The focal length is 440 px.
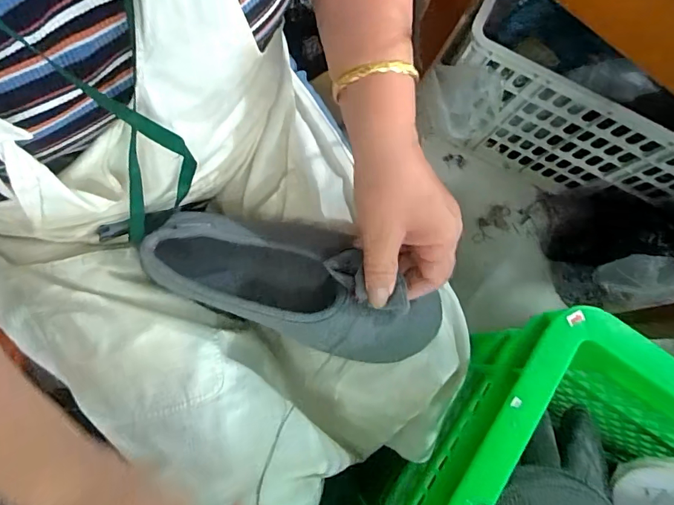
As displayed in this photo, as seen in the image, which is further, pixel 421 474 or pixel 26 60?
pixel 421 474

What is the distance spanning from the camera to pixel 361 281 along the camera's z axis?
0.33 m

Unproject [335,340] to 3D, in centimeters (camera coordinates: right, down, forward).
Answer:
(-0.2, 6.7, 33.7)

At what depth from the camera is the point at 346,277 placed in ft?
1.13

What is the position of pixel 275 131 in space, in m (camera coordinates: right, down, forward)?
(-0.057, -0.110, 0.398)

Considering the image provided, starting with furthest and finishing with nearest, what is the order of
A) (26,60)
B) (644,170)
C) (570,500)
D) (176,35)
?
(644,170), (570,500), (176,35), (26,60)

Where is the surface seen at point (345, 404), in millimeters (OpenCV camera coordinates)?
(6, 134, 389)

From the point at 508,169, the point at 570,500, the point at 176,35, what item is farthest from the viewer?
the point at 508,169

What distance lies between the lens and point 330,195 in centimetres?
39.7

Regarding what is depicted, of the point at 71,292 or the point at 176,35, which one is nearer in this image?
the point at 176,35

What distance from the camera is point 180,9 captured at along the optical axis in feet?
0.62

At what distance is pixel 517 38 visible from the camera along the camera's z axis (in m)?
0.75

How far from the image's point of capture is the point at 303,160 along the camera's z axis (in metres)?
0.40

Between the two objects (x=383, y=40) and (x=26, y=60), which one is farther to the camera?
(x=383, y=40)

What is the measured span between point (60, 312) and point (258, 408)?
6.84 inches

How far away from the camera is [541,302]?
2.925ft

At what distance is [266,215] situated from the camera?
15.19 inches

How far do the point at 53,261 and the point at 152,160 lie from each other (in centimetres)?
13.4

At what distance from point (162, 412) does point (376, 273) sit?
0.623 ft

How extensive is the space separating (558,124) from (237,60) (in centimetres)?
69.0

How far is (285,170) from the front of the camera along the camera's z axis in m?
0.40

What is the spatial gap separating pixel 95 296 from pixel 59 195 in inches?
4.72

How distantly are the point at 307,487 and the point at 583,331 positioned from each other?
0.23 m
